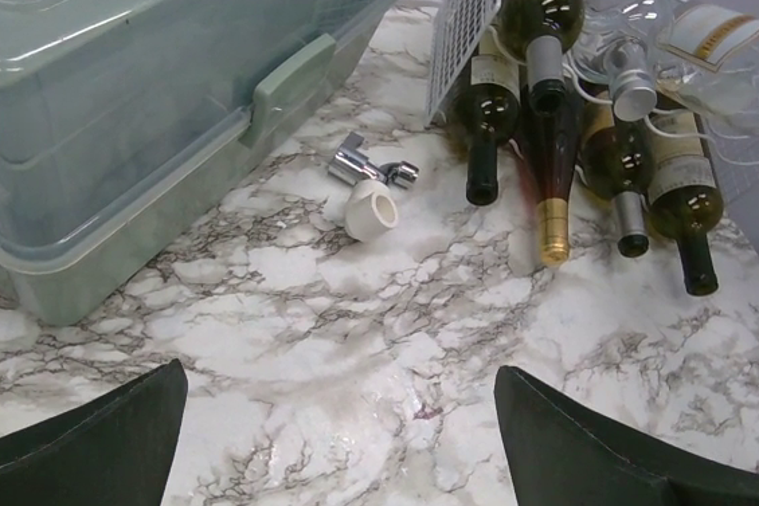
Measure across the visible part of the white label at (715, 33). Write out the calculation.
Physical size ≈ 5.7 cm
Edges: (705, 68), (723, 10)
Apparent size = √((723 - 705)² + (68 - 10)²) = 61 px
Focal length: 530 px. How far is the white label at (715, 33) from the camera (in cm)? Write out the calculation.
Depth = focal length × physical size / apparent size = 530 × 5.7 / 61 = 49.5 cm
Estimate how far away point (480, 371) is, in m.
0.46
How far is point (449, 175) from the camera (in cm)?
55.4
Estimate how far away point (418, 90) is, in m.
0.60
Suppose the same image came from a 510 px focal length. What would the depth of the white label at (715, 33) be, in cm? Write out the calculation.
Depth = focal length × physical size / apparent size = 510 × 5.7 / 61 = 47.7 cm
